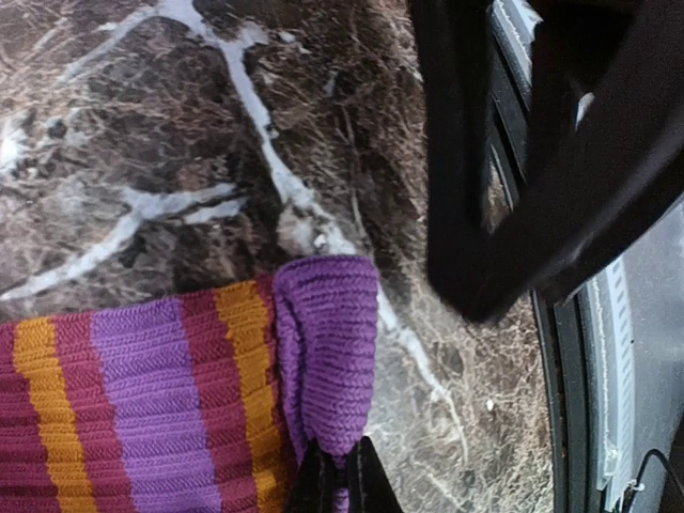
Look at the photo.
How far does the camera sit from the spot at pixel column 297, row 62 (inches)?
I'd say 4.2 in.
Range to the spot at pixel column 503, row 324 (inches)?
Depth: 5.5 in.
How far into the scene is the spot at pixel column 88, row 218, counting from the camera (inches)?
Looks like 3.0 in.
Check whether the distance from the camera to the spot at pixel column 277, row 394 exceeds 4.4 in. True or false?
false
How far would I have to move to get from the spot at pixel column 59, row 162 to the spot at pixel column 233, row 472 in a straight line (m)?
Around 0.091 m, point to point.
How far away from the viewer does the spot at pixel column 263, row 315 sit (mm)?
The depth is 89 mm.
